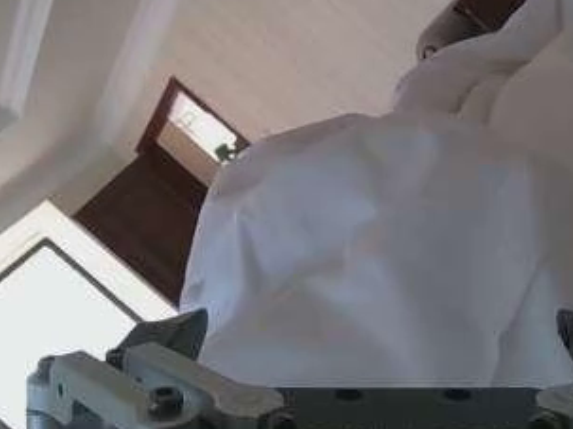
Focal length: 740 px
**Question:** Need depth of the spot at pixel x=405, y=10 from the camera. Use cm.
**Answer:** 385.0 centimetres

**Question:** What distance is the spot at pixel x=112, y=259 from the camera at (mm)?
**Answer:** 5339 millimetres

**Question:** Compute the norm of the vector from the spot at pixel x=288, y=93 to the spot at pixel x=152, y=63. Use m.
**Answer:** 1.088 metres

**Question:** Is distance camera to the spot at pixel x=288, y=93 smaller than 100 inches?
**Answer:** no

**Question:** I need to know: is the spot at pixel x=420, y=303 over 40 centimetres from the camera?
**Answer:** no

